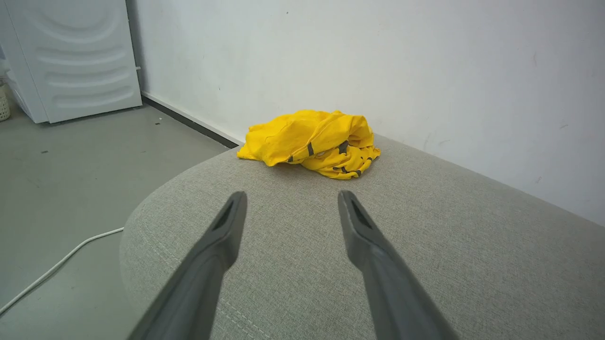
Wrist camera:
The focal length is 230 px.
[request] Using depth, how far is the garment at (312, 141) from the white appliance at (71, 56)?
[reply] roughly 1.355 metres
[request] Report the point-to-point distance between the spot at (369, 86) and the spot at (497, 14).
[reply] roughly 0.313 metres
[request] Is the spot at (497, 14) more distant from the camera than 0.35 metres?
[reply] yes
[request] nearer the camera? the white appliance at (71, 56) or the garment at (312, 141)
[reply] the garment
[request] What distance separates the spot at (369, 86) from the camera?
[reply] roughly 0.677 metres
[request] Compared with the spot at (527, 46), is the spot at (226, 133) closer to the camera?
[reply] no
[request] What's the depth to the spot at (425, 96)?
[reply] roughly 0.606 metres
